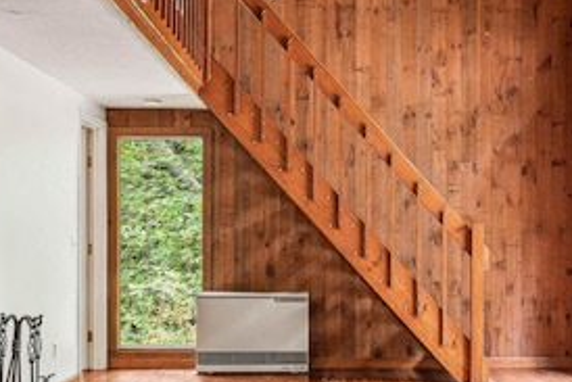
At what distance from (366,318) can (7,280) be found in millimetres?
3287

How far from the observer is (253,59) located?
24.9 ft

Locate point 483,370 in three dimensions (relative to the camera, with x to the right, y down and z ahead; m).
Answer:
(1.57, 1.43, 6.63)

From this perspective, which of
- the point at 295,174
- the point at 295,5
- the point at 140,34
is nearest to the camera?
the point at 140,34

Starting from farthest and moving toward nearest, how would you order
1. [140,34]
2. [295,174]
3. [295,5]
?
1. [295,5]
2. [295,174]
3. [140,34]

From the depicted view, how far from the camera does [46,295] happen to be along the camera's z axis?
5977 mm

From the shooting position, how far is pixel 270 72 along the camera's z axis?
7.56m

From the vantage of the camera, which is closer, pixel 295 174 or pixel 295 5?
pixel 295 174

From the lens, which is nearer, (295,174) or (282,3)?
(295,174)

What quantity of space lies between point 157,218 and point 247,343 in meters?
1.38

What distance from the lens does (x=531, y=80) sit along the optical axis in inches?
297

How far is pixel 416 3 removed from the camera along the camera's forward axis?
7.58m

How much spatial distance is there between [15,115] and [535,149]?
173 inches

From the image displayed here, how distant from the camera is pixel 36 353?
4433 mm

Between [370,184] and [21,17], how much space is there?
370 cm

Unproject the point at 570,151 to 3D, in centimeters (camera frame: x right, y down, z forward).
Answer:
(255, -36, 749)

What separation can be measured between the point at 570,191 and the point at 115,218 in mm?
4025

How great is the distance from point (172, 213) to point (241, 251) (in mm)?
694

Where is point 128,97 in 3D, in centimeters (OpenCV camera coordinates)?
(-123, -73, 690)

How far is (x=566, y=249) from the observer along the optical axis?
24.4 feet

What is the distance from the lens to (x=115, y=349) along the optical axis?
755 centimetres

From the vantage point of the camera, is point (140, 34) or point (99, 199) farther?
point (99, 199)

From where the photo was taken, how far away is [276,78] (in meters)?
7.55
